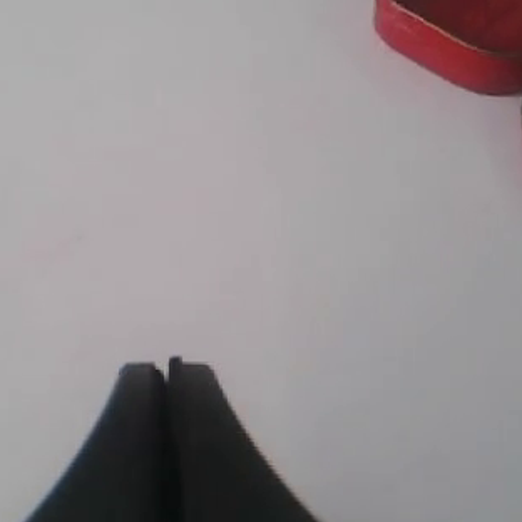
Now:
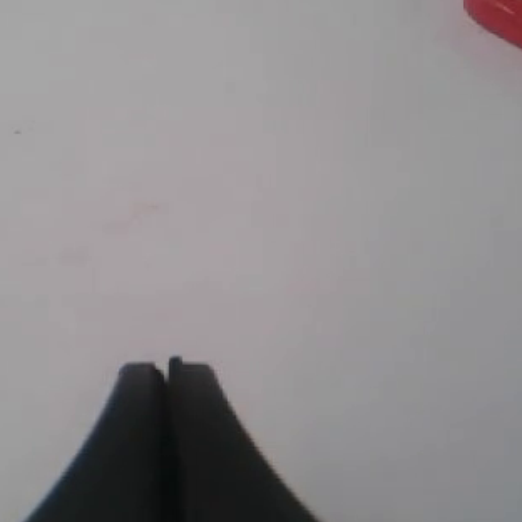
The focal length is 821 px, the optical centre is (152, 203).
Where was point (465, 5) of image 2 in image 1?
[374, 25]
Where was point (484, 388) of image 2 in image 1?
[387, 413]
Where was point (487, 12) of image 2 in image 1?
[394, 34]
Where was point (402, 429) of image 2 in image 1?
[313, 456]
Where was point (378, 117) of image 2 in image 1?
[293, 143]
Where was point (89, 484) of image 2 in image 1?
on the gripper
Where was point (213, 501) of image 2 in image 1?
on the gripper
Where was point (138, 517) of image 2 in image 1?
on the gripper
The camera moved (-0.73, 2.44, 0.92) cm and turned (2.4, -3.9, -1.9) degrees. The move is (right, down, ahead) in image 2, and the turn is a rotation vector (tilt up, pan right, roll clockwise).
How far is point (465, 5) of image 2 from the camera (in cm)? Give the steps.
Match in image 1: (374, 25)
Lens distortion: small
With the camera's turn undone = (374, 25) rotated by (-2.4, 3.9, 1.9) degrees = (438, 66)
Shift in y = 66 - 5 = 61 px
Pixels from centre = 66 - 203 = -137 px
Depth = (focal length * move down - pixels from centre * move ahead) / shift = (821 * 2.44 - (-137) * 0.92) / 61 = (2003.24 - (-126.04)) / 61 = 2129.28 / 61 = 34.9 cm
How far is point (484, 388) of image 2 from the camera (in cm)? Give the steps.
Match in image 1: (387, 413)
Lens distortion: small
With the camera's turn undone = (387, 413) rotated by (-2.4, 3.9, 1.9) degrees = (444, 464)
Shift in y = 464 - 388 = 76 px
Pixels from centre = 464 - 203 = 261 px
Depth = (focal length * move down - pixels from centre * move ahead) / shift = (821 * 2.44 - 261 * 0.92) / 76 = (2003.24 - 240.12) / 76 = 1763.12 / 76 = 23.2 cm
